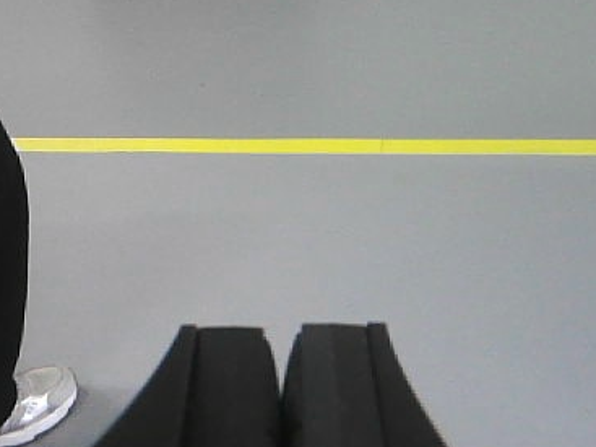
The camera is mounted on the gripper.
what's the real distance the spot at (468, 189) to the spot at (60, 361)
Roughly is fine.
0.8 meters

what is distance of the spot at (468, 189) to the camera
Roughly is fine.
1.6 meters

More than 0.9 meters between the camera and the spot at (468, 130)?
yes

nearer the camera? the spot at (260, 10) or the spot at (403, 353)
the spot at (403, 353)

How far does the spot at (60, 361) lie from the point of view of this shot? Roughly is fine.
1.3 meters

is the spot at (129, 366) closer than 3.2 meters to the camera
yes

